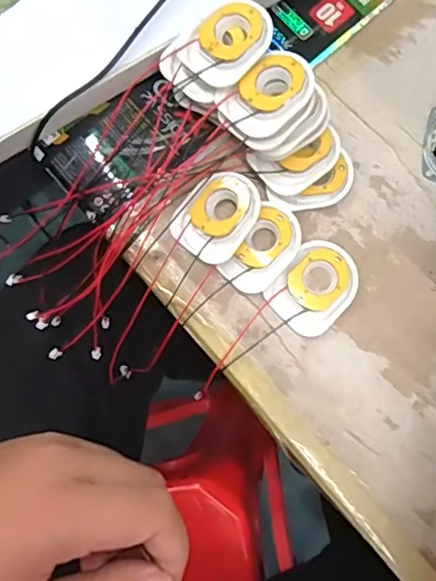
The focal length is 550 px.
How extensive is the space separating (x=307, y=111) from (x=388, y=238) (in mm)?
99

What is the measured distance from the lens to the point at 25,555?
0.747 ft

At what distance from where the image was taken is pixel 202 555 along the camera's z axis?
496 millimetres

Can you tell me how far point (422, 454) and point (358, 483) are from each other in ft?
0.139

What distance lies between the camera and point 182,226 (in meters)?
0.348

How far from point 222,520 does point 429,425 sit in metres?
0.253

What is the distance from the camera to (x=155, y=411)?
0.853 meters

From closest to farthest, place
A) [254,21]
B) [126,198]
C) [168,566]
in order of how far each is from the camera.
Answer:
[168,566], [254,21], [126,198]

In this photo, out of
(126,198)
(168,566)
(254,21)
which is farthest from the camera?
(126,198)

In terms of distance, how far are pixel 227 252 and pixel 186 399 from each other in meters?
0.564

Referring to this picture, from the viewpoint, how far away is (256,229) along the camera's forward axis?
1.150ft

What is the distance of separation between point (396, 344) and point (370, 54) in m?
0.201

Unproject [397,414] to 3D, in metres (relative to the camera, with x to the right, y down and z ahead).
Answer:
(0.111, 0.073, 0.340)

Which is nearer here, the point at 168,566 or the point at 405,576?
the point at 168,566

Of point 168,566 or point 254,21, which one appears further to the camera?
point 254,21

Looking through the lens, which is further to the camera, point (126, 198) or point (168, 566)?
point (126, 198)

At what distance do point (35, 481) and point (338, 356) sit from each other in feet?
0.607

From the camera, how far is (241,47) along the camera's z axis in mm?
319

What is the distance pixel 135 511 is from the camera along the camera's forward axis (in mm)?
248

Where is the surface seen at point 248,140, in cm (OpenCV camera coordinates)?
(1.9, -9.1, 31.9)

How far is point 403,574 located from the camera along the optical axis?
1.080 feet

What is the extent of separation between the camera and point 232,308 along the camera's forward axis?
347mm

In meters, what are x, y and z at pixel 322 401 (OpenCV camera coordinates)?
(0.064, 0.065, 0.338)
